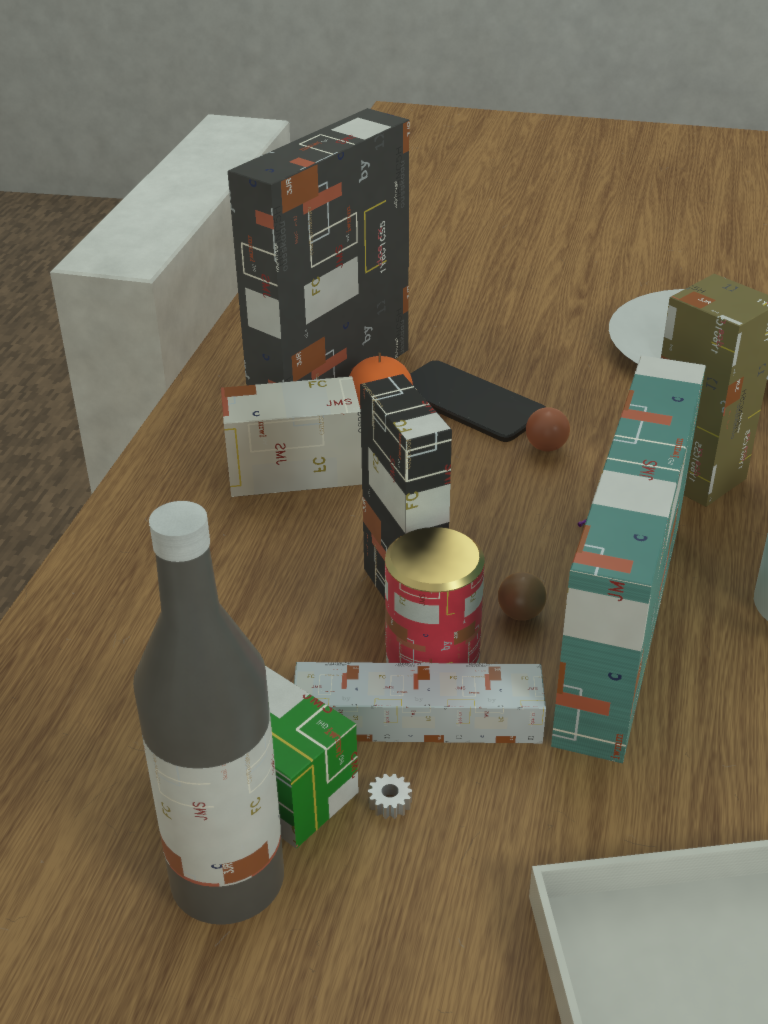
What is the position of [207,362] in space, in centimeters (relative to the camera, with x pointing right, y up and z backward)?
(-19.3, 16.4, -136.3)

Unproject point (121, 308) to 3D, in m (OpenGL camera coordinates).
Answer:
(-0.403, 0.313, -1.914)

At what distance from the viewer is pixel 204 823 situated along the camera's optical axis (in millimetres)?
740

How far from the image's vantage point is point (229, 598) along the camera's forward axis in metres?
1.053

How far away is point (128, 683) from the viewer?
974 millimetres

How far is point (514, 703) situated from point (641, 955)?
0.647ft

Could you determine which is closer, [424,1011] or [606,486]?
[424,1011]

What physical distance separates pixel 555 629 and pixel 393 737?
0.180 meters

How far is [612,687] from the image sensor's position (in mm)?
864

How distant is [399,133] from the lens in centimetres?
121.8

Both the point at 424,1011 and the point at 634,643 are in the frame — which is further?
the point at 634,643

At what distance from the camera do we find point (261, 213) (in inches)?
44.20

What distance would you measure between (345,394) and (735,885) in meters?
0.555

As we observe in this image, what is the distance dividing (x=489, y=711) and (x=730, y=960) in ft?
0.759

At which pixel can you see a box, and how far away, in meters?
(292, 436), 1.135 meters

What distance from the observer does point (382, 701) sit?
2.967 ft

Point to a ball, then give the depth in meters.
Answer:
[547,429], 1.193 meters

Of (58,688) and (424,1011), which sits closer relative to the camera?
(424,1011)

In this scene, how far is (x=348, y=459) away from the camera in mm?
1160
